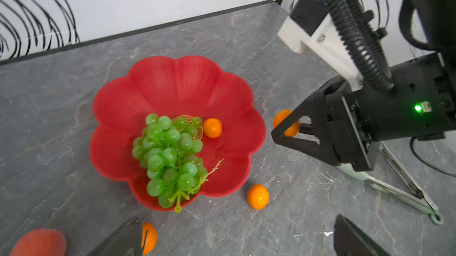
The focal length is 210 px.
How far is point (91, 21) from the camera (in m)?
0.430
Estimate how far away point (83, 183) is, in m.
0.278
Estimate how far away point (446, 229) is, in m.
0.368
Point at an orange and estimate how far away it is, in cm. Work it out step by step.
Location: (258, 195)
Opposite edges: (250, 188), (266, 204)
Size in the image = sqrt((266 - 250)**2 + (204 - 188)**2) = 23 px
True size ~ 3.2 cm
Depth = focal length * true size / size in the image = 210 * 3.2 / 23 = 29.2 cm
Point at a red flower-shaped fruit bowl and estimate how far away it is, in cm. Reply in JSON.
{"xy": [166, 86], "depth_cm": 37.8}
